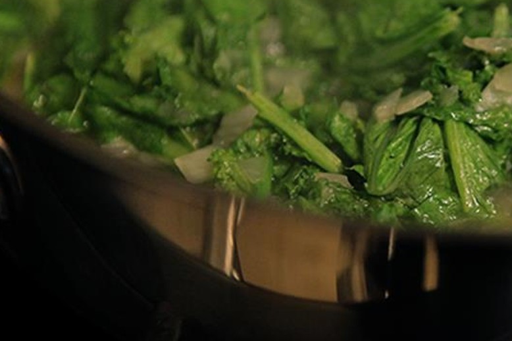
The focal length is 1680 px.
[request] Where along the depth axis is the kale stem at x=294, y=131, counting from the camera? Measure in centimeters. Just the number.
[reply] 40.7
